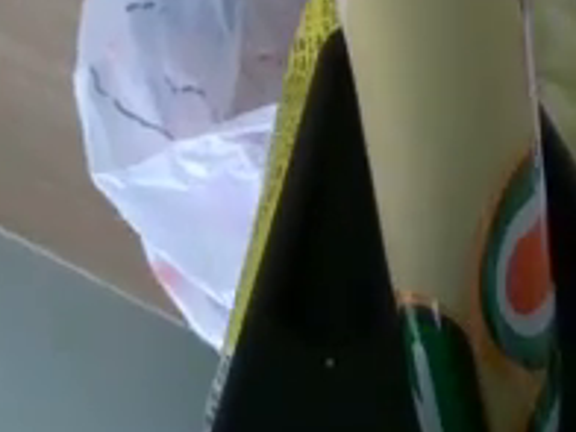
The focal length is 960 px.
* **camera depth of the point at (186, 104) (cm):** 39.1
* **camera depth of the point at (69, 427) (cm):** 123.0
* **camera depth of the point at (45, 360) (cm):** 125.0
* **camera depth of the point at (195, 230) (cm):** 34.5
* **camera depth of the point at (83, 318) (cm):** 123.6
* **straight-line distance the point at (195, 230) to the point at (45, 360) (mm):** 961
